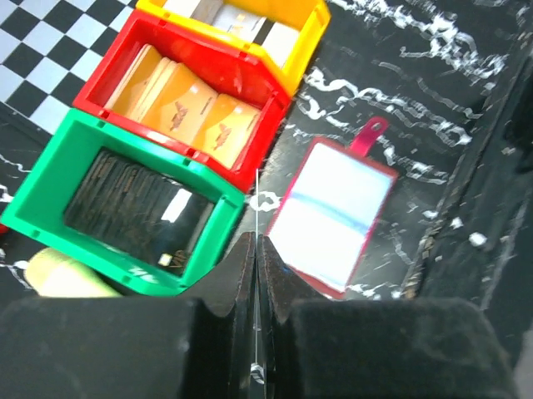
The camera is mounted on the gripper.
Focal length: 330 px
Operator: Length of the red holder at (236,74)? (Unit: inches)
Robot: close to 7.3 inches
